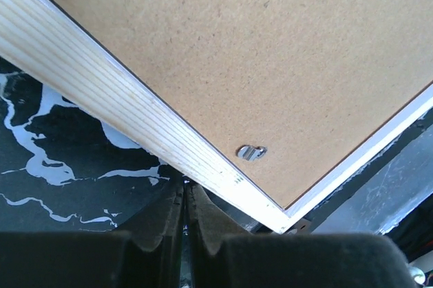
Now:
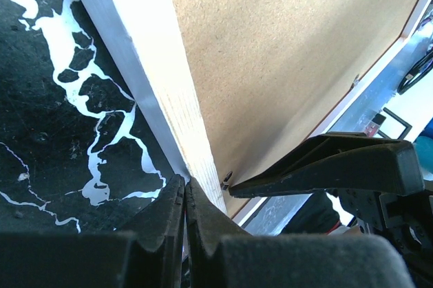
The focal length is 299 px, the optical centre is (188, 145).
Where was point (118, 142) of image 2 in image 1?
[50, 112]
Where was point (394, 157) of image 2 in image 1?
moved
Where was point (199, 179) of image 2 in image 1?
[180, 158]
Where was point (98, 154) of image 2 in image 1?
[24, 127]
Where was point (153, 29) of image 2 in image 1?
out of view
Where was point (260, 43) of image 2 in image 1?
out of view
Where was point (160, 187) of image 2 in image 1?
[157, 164]
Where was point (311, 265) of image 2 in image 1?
on the gripper
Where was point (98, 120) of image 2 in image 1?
out of view
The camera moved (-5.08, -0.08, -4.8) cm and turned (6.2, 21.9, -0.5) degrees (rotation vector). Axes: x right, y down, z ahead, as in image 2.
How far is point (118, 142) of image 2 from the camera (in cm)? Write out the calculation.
In image 1: (50, 112)
Lens distortion: small
Corrected for the turn = (50, 112) rotated by (-6.2, -21.9, 0.5) degrees = (-127, 137)
Disparity in x = -127 - 118 = -245 px
Pixels from centre = -127 - 188 = -315 px
Depth = (focal length * move right - pixels from centre * move ahead) / disparity = (299 * (-5.08) - (-315) * (-4.8)) / (-245) = (-1518.92 - 1512) / (-245) = -3030.92 / (-245) = 12.4 cm
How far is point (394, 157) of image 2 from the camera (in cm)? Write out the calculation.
In image 1: it moved, so can't triangulate
Depth ≈ 12.9 cm
